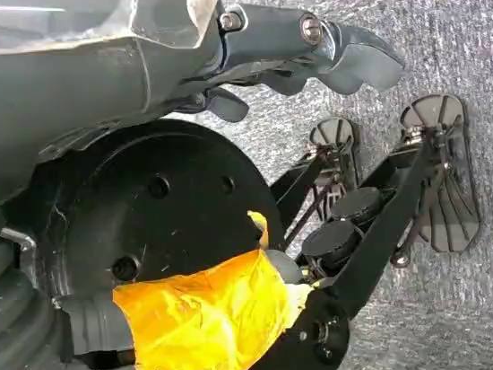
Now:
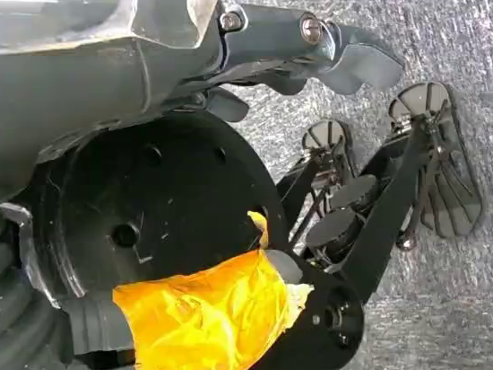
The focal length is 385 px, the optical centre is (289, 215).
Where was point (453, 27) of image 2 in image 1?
[477, 41]
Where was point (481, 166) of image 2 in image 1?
[485, 186]
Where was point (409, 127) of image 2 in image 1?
[418, 138]
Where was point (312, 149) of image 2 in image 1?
[319, 146]
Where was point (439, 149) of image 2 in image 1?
[446, 165]
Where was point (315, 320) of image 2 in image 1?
[303, 336]
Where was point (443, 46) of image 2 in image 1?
[464, 59]
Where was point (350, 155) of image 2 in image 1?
[356, 156]
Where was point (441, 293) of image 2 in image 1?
[428, 304]
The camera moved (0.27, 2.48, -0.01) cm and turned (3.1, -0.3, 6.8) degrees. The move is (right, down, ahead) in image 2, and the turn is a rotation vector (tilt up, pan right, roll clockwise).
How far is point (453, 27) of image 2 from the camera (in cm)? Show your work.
In image 1: (477, 41)
Lens distortion: small
With the camera's turn undone = (477, 41) rotated by (-3.1, 0.3, -6.8) degrees = (455, 45)
Parallax in y = 45 - 27 = 18 px
Pixels from centre = 45 - 215 = -170 px
Depth = (focal length × move down - pixels from centre × move ahead) / parallax = (385 × 2.48 - (-170) × (-0.01)) / 18 = (954.8 - 1.7) / 18 = 953.1 / 18 = 53.0 cm
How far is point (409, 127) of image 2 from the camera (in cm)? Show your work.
In image 1: (418, 138)
Lens distortion: small
With the camera's turn undone = (418, 138) rotated by (-3.1, 0.3, -6.8) degrees = (410, 145)
Parallax in y = 145 - 127 = 18 px
Pixels from centre = 145 - 215 = -70 px
Depth = (focal length × move down - pixels from centre × move ahead) / parallax = (385 × 2.48 - (-70) × (-0.01)) / 18 = (954.8 - 0.7) / 18 = 954.1 / 18 = 53.0 cm
